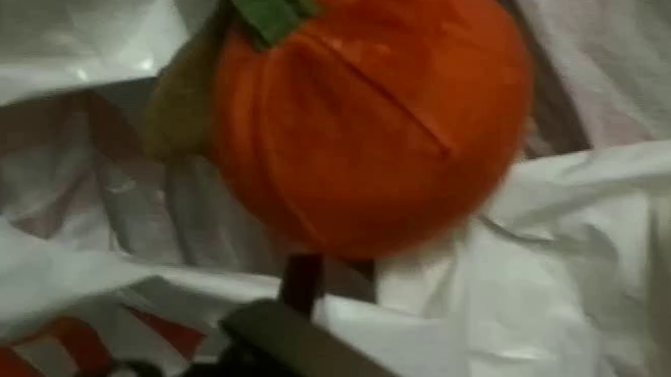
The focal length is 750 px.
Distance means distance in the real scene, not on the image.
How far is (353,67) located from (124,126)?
0.613 ft

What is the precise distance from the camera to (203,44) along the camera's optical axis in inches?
9.13

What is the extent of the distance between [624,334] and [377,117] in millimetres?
101

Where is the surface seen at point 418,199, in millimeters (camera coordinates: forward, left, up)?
(177, -20, -3)

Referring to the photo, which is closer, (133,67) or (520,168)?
(520,168)

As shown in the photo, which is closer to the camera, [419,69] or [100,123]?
[419,69]

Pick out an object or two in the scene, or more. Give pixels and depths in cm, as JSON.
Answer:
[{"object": "bag", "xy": [6, 41], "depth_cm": 26.8}]

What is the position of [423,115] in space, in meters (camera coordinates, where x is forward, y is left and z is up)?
(0.168, -0.020, 0.017)

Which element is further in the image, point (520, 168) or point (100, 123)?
point (100, 123)

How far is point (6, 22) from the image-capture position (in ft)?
0.870

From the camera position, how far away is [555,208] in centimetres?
20.2

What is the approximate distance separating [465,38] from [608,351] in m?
0.105

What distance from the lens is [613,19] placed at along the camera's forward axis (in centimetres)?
19.3

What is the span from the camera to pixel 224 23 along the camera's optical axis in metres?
0.225

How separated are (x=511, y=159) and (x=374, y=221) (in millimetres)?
38

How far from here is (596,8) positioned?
0.643 feet

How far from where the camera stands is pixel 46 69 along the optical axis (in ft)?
0.888

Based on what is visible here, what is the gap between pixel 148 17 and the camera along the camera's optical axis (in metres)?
0.282
